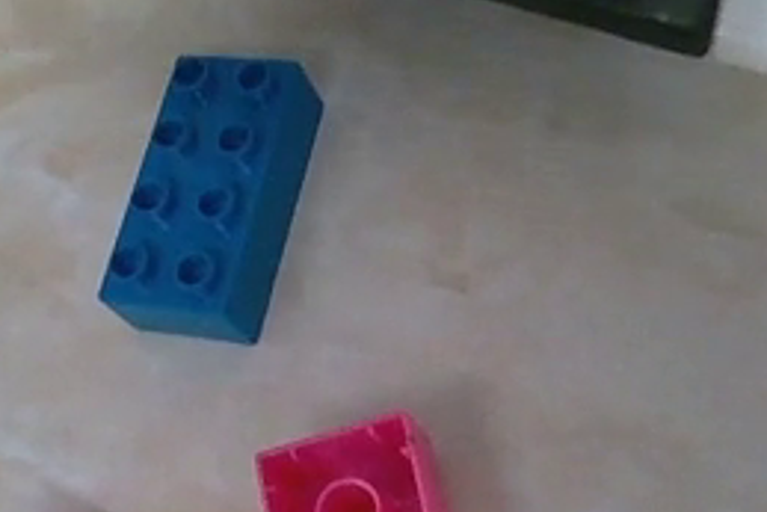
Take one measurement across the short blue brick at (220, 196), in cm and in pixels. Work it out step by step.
Real size ≈ 3.5 cm
Edge pixels: (139, 174), (290, 216)
Size in pixels = √((290 − 139)² + (216 − 174)²) = 157 px
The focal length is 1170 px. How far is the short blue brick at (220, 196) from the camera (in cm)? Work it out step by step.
Distance from the camera = focal length × real size ÷ size in pixels = 1170 × 3.5 ÷ 157 = 26.1 cm
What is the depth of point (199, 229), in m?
0.256
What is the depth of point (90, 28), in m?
0.311
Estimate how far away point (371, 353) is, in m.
0.256
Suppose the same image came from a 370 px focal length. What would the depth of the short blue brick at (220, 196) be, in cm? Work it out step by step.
Distance from the camera = focal length × real size ÷ size in pixels = 370 × 3.5 ÷ 157 = 8.2 cm
